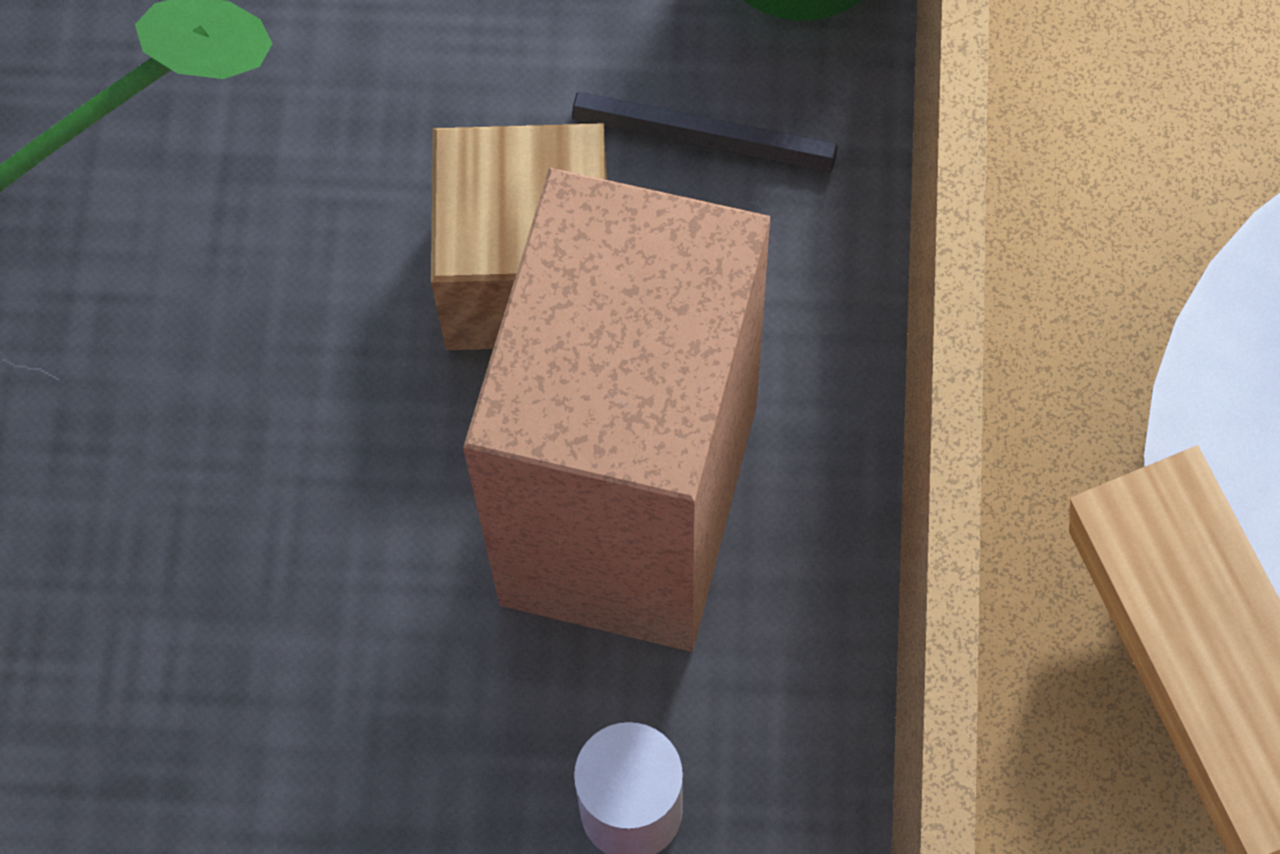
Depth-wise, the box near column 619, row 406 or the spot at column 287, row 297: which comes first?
The box near column 619, row 406.
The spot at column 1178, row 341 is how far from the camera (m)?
0.548 meters.
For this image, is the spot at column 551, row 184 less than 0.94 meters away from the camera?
Yes.
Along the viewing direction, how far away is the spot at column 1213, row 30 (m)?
0.605 meters.
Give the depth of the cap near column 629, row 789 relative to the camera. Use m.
0.505 meters.
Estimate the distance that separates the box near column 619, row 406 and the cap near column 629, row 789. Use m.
0.090 meters.
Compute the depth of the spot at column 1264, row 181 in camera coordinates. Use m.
0.589 meters.
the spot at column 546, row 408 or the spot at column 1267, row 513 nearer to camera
The spot at column 546, row 408.
